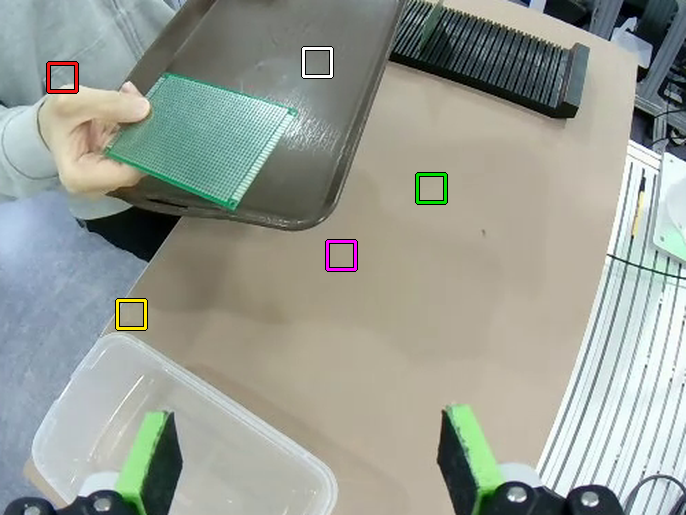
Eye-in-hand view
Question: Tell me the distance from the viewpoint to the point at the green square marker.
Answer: 28.2 in

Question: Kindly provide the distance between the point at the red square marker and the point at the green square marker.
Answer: 21.1 in

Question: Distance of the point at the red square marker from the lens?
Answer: 21.1 in

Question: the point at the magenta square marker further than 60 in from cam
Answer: no

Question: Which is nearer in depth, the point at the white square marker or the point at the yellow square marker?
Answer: the point at the white square marker

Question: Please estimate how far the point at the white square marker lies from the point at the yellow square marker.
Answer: 16.4 in

